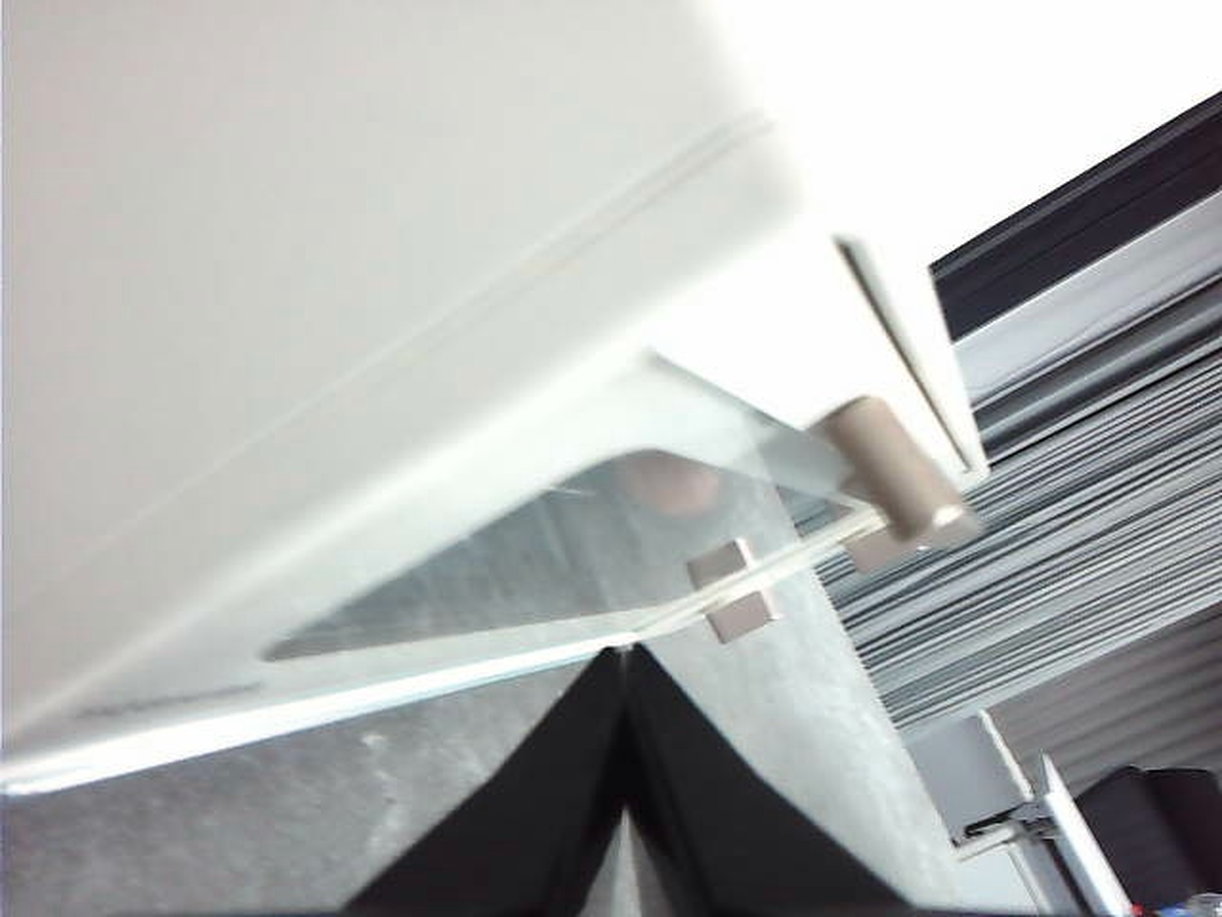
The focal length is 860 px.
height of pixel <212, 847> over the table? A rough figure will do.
0 centimeters
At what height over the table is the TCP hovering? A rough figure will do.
15 centimeters
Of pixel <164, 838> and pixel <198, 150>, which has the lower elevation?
Pixel <164, 838>
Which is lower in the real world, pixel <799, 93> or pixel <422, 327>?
Pixel <422, 327>
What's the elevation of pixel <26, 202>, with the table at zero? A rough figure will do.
11 centimeters
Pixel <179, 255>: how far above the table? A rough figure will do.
13 centimeters
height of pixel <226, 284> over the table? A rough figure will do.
14 centimeters
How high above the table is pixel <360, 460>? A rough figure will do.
14 centimeters
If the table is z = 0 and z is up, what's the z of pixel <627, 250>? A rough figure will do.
18 centimeters
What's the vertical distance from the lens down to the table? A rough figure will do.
20 centimeters
